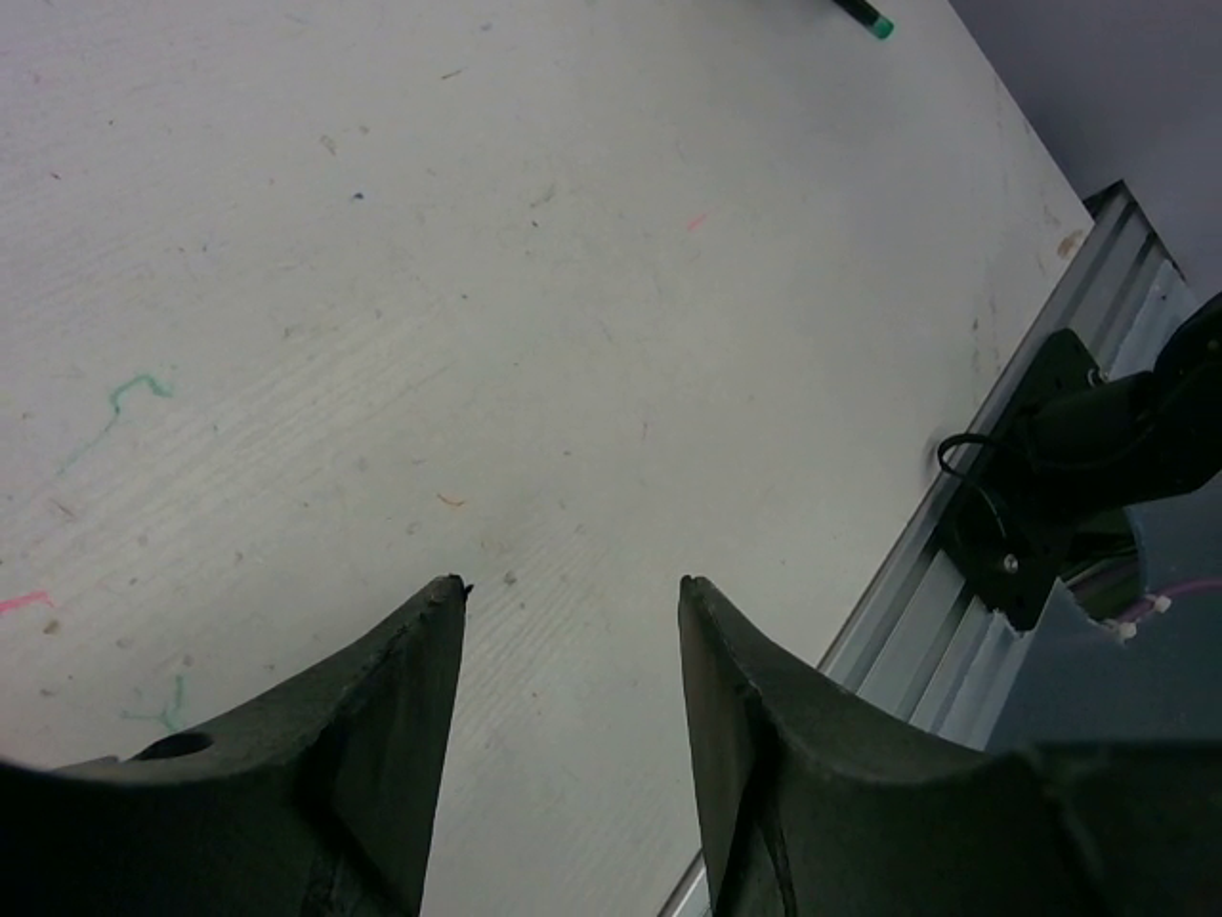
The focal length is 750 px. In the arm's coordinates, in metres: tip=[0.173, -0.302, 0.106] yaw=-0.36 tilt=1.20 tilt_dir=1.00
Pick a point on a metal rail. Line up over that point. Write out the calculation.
Metal rail: pixel (940, 633)
Going straight down, the gripper lands at: (445, 627)
Gap right in the image ~ 0.231 m
Gap up in the image ~ 0.007 m
Image right, in the arm's axes = (cos(yaw), sin(yaw)) = (cos(-0.36), sin(-0.36)) = (0.936, -0.352)
Image up, in the arm's axes = (-sin(yaw), cos(yaw)) = (0.352, 0.936)
Move = gap right * image right + gap up * image up = 0.231 * (0.936, -0.352) + 0.007 * (0.352, 0.936) = (0.219, -0.075) m
New position = tip + move = (0.173, -0.302) + (0.219, -0.075) = (0.392, -0.377) m
Length of the move = sqrt(0.219**2 + (-0.075)**2) = 0.231 m
Lined up already (within 0.02 m)? 0.231 >= 0.02, so no
